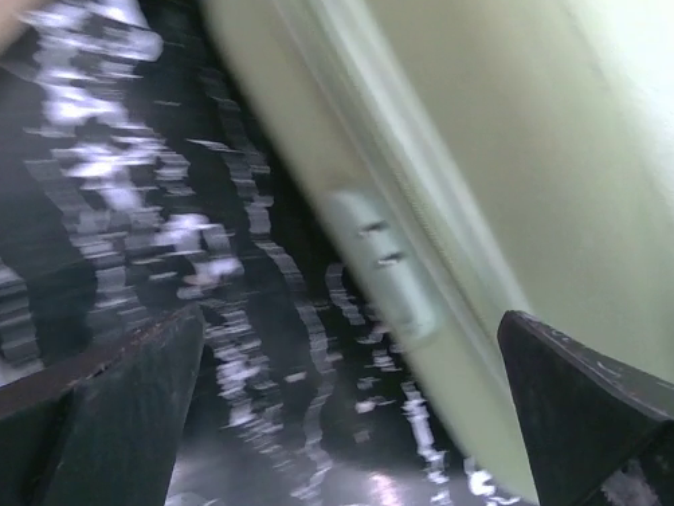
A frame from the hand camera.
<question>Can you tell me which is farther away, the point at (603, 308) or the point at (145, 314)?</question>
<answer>the point at (145, 314)</answer>
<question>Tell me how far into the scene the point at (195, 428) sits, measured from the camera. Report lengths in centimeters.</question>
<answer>26.5 cm</answer>
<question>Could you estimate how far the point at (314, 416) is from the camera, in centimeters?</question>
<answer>29.6 cm</answer>
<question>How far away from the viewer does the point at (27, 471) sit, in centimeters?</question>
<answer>7.0 cm</answer>
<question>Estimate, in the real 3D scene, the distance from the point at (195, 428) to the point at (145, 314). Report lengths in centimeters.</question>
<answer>6.2 cm</answer>
